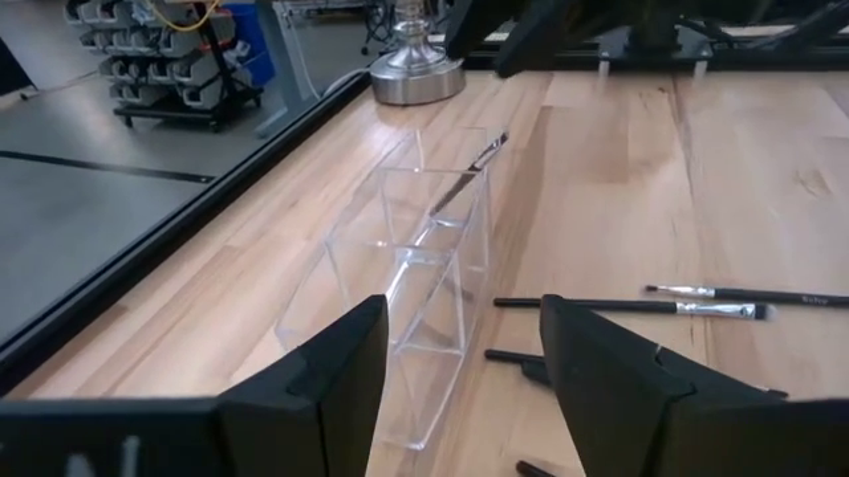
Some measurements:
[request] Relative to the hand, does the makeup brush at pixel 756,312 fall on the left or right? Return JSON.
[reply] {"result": "right"}
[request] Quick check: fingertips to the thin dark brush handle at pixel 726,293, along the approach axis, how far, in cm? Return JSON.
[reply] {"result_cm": 12.6}
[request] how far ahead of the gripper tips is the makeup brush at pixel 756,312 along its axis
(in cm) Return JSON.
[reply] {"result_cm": 11.2}
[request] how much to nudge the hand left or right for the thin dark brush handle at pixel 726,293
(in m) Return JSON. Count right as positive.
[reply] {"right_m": 0.163}
